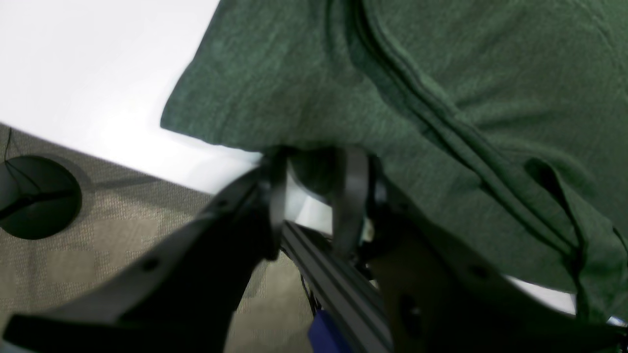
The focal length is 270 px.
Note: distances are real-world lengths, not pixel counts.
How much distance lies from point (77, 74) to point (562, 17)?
0.940 ft

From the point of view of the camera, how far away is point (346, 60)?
13.5 cm

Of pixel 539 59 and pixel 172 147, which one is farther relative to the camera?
pixel 539 59

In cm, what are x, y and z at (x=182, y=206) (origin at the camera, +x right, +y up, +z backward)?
(-40.2, -8.1, -78.5)

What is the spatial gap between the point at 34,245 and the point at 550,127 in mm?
1040

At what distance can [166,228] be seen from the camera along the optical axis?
0.779 meters

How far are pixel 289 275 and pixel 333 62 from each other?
0.917m

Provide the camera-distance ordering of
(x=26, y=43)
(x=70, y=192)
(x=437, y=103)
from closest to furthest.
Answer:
(x=26, y=43) → (x=437, y=103) → (x=70, y=192)

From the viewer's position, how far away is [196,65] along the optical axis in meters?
0.111

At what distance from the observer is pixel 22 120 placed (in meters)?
0.097

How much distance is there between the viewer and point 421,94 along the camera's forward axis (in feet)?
0.486

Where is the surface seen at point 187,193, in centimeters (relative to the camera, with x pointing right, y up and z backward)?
(-38.8, -4.3, -78.6)

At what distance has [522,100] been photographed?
0.183m

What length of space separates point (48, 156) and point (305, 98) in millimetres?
849

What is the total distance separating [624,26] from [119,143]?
0.362 m

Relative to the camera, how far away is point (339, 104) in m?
0.126

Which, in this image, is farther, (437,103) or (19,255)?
(19,255)

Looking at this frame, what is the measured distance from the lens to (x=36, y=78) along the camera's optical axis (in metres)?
0.096

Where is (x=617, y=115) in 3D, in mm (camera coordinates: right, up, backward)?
(251, 53, -218)

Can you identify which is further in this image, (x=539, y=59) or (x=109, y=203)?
(x=109, y=203)

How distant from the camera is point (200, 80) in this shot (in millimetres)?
112

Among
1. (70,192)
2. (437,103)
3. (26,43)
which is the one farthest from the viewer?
(70,192)
